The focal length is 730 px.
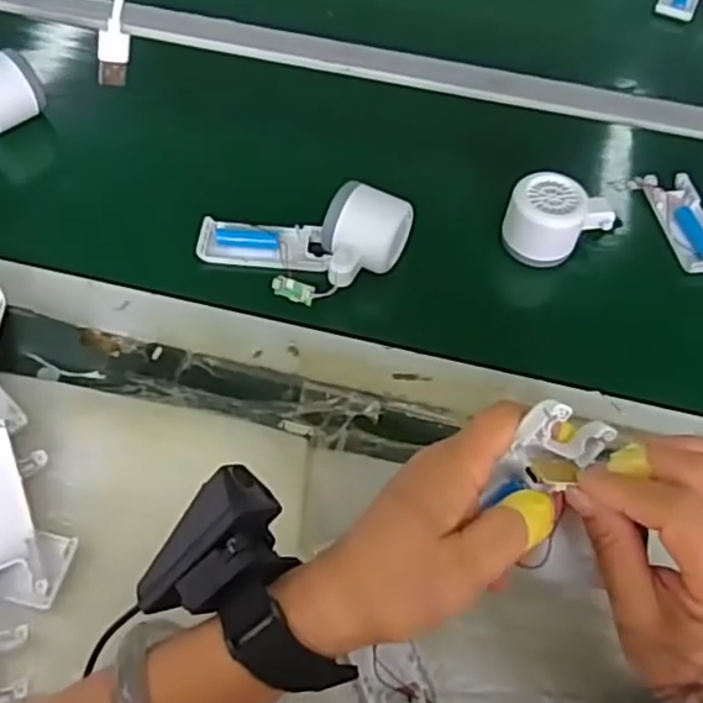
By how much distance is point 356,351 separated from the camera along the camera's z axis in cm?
52.5

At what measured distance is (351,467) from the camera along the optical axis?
47.6cm

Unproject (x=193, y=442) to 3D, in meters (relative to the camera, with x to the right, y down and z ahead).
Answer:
(-0.100, 0.058, 0.469)

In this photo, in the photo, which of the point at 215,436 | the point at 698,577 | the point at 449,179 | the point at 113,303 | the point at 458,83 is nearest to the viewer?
the point at 698,577

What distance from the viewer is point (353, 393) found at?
1.667 ft

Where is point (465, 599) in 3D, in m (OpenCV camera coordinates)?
(0.045, 0.098, 0.298)

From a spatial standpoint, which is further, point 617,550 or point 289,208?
point 289,208

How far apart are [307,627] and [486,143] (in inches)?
24.15

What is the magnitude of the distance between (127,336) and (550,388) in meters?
0.300

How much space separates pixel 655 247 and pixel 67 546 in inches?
19.25

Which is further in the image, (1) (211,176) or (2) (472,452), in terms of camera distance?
(1) (211,176)

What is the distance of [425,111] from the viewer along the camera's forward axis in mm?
798

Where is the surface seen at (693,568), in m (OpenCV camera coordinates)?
(0.134, 0.084, 0.293)

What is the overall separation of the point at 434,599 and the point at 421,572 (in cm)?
1.1

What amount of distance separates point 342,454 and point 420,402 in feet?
0.224

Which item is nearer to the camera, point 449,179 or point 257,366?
point 257,366

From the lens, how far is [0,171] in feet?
2.123

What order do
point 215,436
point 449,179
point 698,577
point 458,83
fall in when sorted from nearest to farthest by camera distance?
1. point 698,577
2. point 215,436
3. point 458,83
4. point 449,179

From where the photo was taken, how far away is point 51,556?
0.417 m

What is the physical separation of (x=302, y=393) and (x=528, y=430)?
21.5 centimetres

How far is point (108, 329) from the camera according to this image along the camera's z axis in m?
0.527

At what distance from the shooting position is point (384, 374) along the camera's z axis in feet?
1.698

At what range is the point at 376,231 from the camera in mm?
533
